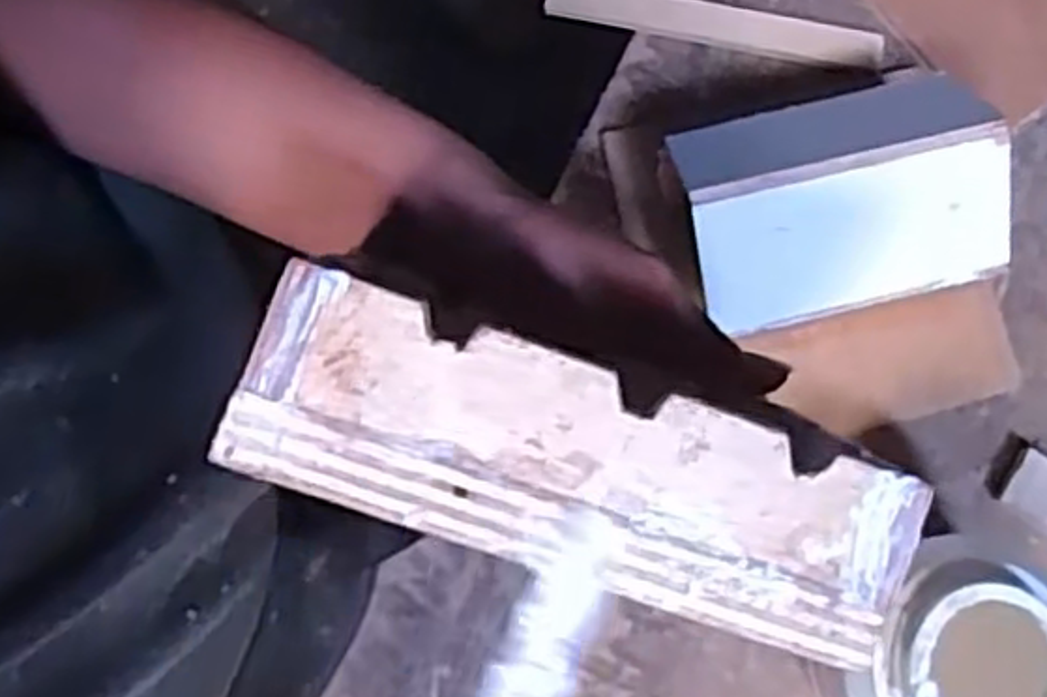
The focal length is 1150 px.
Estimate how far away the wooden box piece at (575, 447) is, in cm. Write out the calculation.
Edge pixels: (251, 356), (903, 589)
Actual span: about 16.0 cm
Span in pixels = sqrt((903 - 251)^2 + (589 - 356)^2) = 692 px
Distance = focal length * actual span / span in pixels = 1150 * 16.0 / 692 = 26.6 cm
